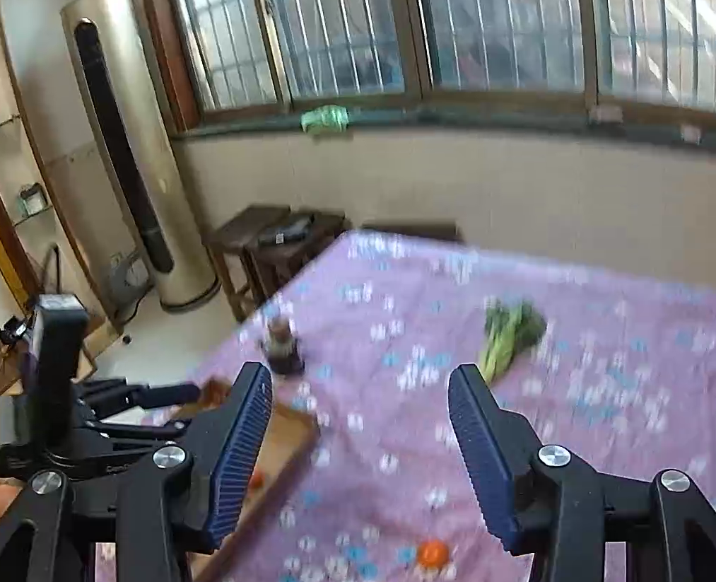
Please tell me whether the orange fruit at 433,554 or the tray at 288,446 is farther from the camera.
The tray.
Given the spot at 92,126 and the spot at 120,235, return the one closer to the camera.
The spot at 92,126.
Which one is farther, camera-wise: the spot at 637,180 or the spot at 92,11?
The spot at 92,11.
